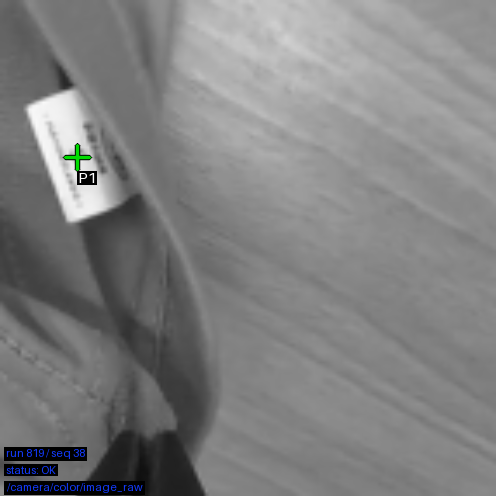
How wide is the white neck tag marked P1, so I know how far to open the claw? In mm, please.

Best guess: 14 mm.

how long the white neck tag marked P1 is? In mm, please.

Somewhere around 26 mm.

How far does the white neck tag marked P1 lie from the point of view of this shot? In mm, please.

The white neck tag marked P1 sits about 172 mm away.

